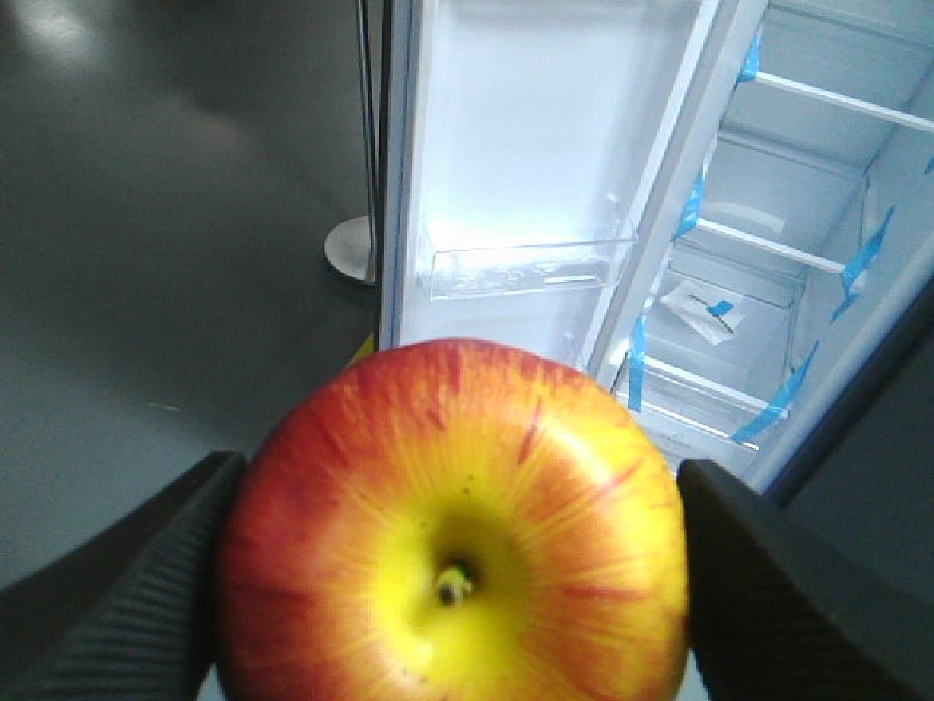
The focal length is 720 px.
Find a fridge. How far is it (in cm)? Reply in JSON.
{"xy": [663, 196], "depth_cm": 96.9}
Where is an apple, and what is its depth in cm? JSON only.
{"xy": [456, 529], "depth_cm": 9.7}
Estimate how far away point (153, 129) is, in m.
2.320
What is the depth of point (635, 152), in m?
0.899
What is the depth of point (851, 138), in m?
1.332
